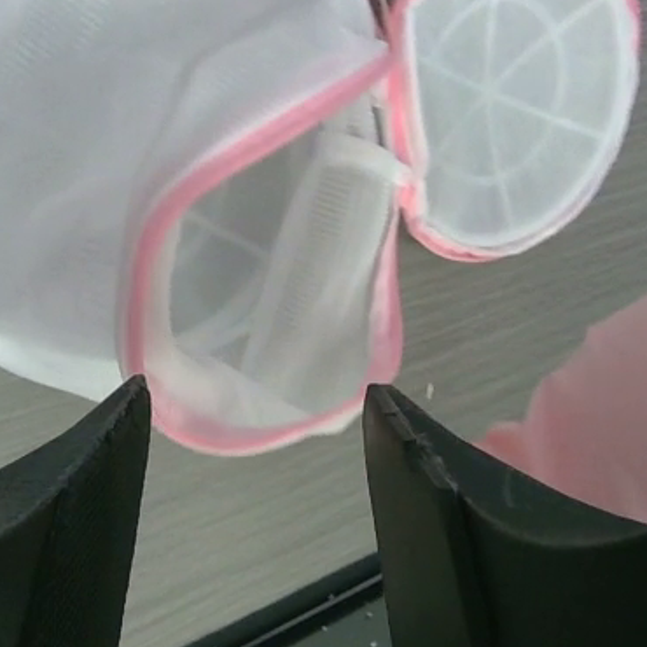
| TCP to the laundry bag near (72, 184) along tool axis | 0.095 m. |
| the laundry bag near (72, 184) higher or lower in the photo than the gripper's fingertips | Higher. |
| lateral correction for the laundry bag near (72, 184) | Left. |
